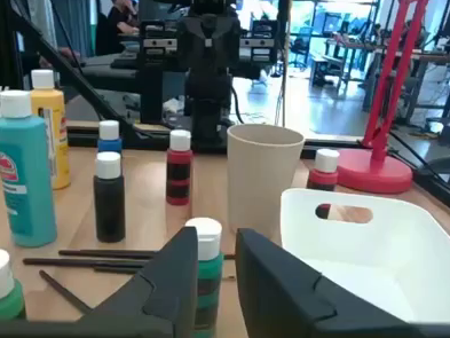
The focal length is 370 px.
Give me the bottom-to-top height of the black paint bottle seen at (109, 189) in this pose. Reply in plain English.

It's 98 millimetres tall.

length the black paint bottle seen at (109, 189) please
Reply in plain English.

I'd say 102 millimetres.

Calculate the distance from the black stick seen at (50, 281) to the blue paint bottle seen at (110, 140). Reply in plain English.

About 223 millimetres, straight-line.

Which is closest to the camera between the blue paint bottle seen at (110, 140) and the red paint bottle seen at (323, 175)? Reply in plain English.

The closer one is the red paint bottle.

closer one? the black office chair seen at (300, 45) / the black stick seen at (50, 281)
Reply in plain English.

The black stick is in front.

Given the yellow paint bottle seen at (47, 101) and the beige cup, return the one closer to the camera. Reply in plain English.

It looks like the beige cup is nearer.

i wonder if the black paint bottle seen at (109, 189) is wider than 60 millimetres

no

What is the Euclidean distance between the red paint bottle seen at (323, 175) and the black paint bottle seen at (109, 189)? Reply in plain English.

Looks like 252 millimetres.

